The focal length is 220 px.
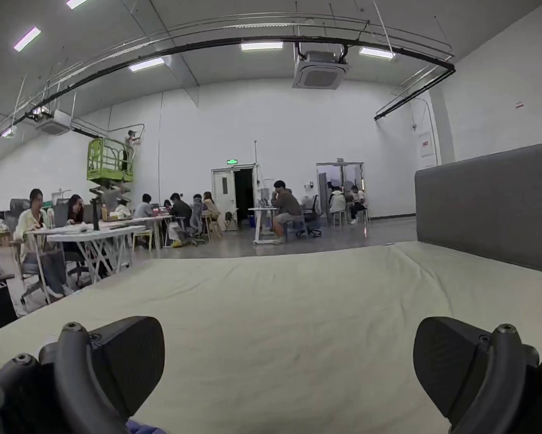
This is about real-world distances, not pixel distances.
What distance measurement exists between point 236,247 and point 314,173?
403.0 centimetres

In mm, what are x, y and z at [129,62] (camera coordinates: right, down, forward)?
(-2778, -2886, 3008)

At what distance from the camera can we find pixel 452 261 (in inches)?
32.26

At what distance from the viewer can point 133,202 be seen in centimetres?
711.3

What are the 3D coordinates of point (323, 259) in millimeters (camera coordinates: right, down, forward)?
(296, 247, 1234)

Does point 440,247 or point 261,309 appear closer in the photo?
point 261,309

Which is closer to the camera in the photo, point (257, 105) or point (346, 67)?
point (346, 67)

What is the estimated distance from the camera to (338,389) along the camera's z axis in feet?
1.014

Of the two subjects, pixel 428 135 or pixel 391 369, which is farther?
pixel 428 135

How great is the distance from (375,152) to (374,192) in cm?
148.3

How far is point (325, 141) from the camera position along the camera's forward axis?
7.088 m

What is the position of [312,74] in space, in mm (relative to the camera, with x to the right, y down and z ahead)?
(775, -2763, 3674)

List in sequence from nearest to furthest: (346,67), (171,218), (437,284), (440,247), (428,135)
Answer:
1. (437,284)
2. (440,247)
3. (346,67)
4. (171,218)
5. (428,135)

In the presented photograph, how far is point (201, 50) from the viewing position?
5.026 metres

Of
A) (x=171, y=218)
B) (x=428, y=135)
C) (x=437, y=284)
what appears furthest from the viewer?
(x=428, y=135)

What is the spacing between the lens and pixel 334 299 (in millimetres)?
703

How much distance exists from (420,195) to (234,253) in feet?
10.645

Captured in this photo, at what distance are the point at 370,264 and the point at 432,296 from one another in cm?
45.8

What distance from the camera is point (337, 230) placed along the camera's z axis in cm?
575.9

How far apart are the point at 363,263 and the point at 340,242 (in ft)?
11.056

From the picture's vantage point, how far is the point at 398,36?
3877 millimetres

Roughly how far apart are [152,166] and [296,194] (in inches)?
203.81

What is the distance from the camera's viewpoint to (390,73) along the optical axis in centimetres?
610.0
